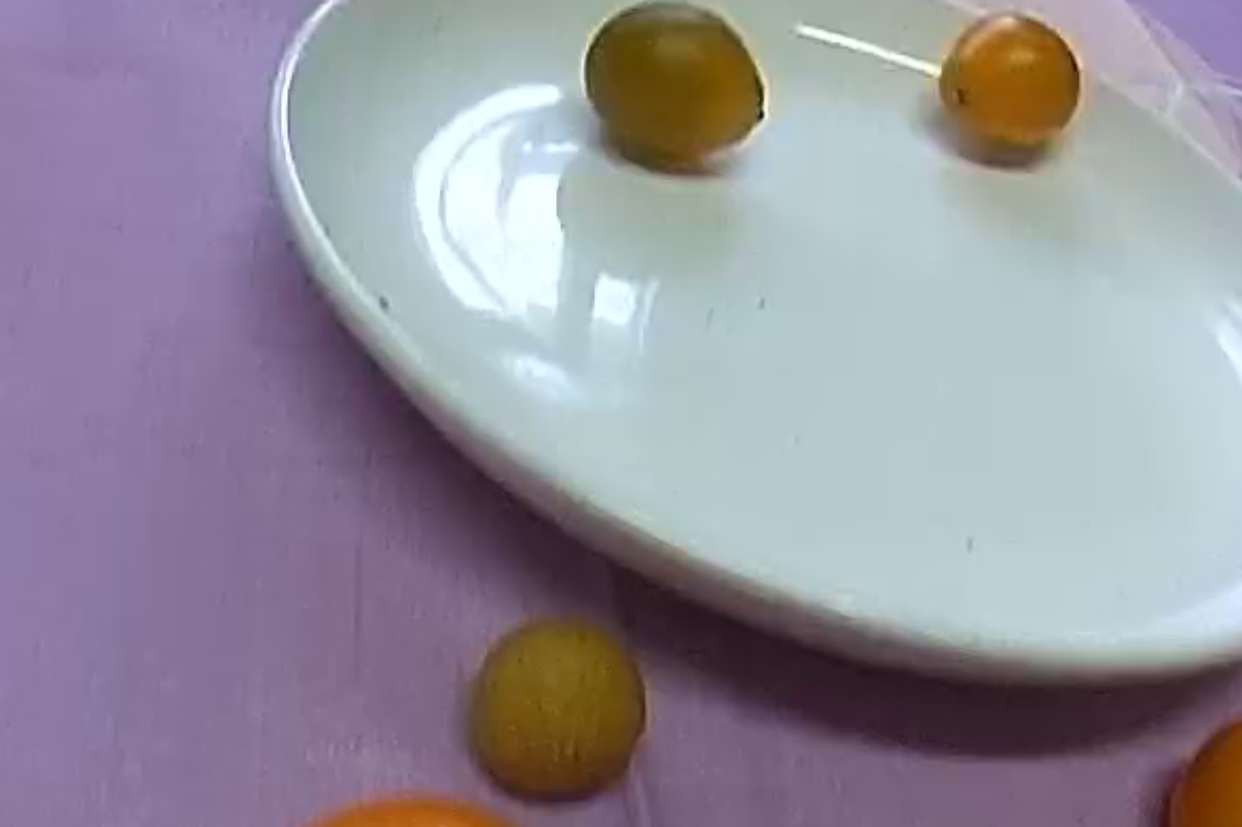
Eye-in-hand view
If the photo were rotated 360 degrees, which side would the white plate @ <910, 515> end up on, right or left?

right

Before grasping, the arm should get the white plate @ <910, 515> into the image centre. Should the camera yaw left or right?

right

